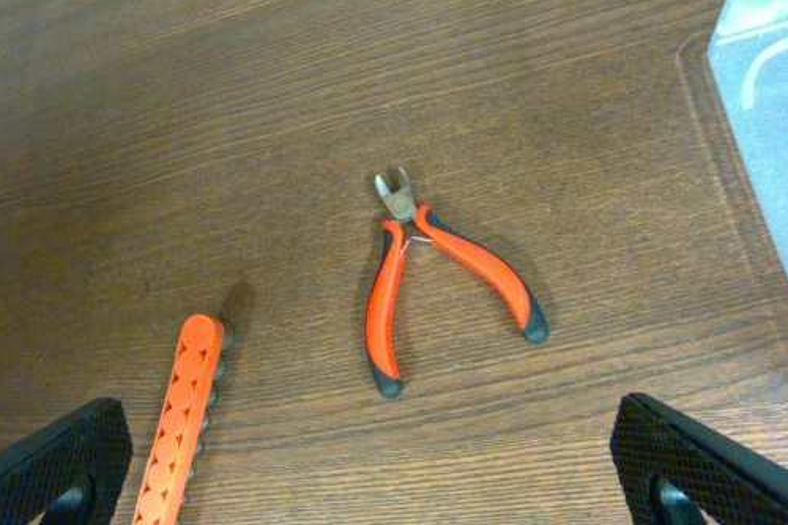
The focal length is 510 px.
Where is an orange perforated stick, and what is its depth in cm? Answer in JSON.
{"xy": [204, 333], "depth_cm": 25.3}
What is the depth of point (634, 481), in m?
0.09
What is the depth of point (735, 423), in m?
0.20
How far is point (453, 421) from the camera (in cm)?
22.8
